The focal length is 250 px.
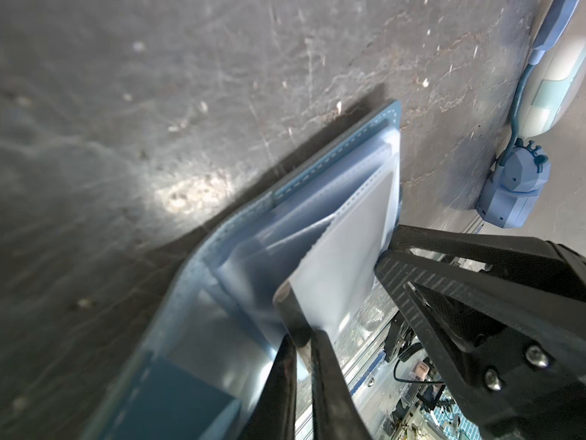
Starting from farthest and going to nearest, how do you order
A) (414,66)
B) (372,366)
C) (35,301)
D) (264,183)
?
(372,366), (414,66), (264,183), (35,301)

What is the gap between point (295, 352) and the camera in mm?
89

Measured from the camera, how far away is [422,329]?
11.7 centimetres

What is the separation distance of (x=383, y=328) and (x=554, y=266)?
156mm

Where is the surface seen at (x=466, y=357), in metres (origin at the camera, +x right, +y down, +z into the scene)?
(0.084, 0.062, 0.117)

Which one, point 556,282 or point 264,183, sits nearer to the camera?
point 264,183

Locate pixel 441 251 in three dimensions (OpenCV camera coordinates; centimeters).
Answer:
(7.9, 1.5, 12.6)

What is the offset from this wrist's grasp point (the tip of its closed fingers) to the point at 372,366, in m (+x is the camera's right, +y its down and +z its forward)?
(0.081, 0.099, 0.169)

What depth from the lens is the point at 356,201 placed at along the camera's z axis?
0.080 metres

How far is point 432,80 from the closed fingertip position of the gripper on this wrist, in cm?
12.6

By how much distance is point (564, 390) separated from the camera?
0.087 metres

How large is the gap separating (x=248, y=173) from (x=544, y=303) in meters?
0.118

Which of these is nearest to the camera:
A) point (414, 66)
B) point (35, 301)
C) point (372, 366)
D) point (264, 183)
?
point (35, 301)

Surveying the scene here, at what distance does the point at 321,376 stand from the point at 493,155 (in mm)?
355

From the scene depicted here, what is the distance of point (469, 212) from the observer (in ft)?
1.096

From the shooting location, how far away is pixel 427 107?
0.119m

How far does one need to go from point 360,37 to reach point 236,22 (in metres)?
0.041

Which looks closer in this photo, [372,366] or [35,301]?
[35,301]

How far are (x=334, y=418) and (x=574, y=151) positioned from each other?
57.8 cm

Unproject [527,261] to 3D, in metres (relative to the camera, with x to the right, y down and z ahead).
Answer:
(0.115, 0.019, 0.115)

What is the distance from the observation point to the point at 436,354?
11.6 cm

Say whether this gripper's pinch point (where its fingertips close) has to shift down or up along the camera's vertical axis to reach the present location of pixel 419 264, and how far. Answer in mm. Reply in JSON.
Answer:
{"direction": "up", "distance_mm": 28}

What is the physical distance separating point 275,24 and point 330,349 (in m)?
0.091

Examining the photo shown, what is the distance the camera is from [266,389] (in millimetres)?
72

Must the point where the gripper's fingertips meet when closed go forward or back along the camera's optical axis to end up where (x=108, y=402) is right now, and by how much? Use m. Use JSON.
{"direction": "back", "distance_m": 0.033}

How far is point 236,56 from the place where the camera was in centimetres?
5.0

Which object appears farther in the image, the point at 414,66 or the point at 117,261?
the point at 414,66
